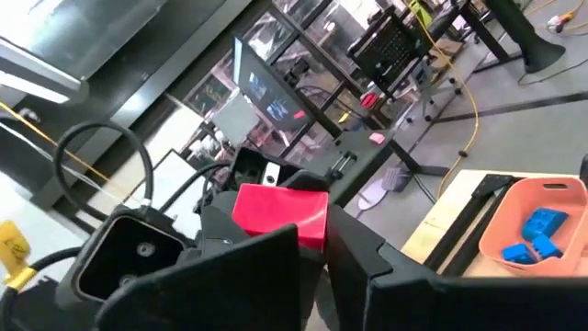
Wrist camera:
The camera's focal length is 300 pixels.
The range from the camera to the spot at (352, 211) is 302 centimetres.
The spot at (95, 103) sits 297 centimetres from the camera.
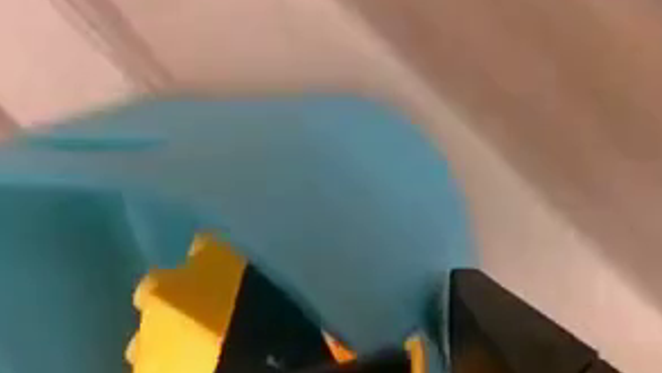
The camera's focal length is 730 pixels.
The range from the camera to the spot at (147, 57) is 16 centimetres.
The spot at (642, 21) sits 11 centimetres from the camera.
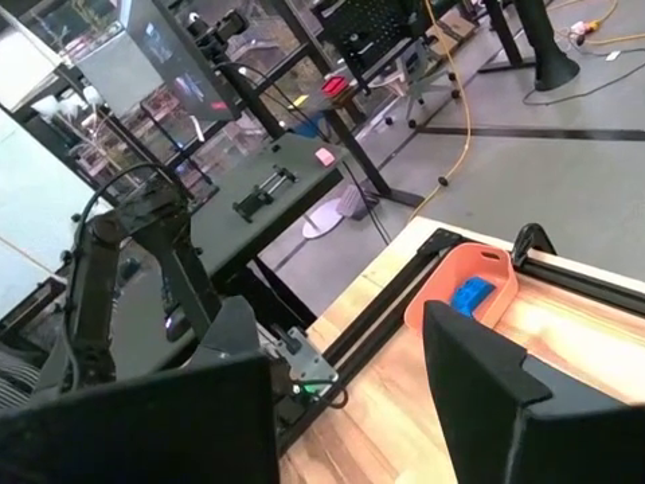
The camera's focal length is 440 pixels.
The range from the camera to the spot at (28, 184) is 266 centimetres.
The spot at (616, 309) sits 48 centimetres from the camera.
